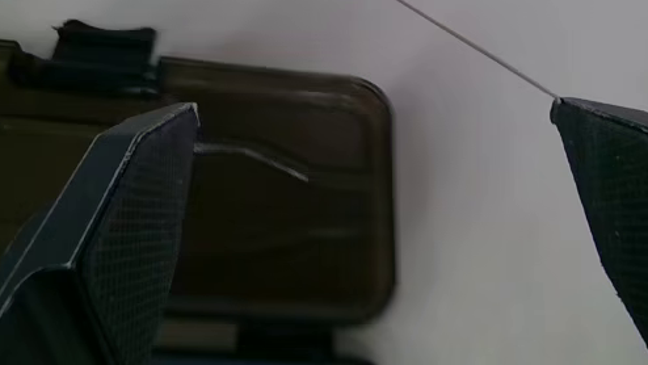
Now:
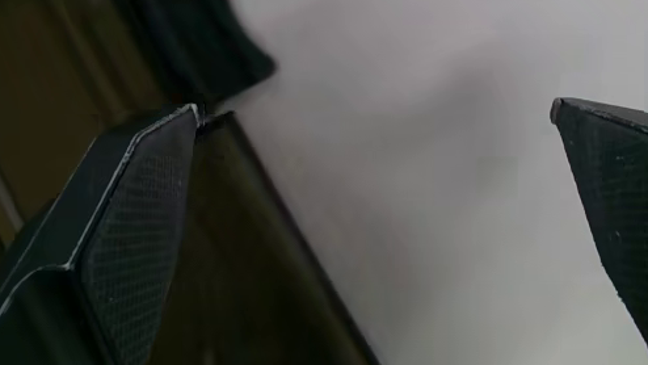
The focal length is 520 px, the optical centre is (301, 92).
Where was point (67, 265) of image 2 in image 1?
on the gripper
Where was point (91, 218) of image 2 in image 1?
on the gripper
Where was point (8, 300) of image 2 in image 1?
on the gripper
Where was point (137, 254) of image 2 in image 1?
on the gripper
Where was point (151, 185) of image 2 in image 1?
on the gripper
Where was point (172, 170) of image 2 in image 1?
on the gripper
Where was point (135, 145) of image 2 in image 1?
on the gripper
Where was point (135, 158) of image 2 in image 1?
on the gripper
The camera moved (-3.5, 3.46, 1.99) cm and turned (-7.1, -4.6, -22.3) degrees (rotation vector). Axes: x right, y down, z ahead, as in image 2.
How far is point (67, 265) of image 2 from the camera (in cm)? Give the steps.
Match in image 1: it moves with the camera, so can't triangulate
Depth by eye ≈ 5.7 cm
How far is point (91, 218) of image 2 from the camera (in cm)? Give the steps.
Match in image 1: it moves with the camera, so can't triangulate
Depth by eye ≈ 6.2 cm
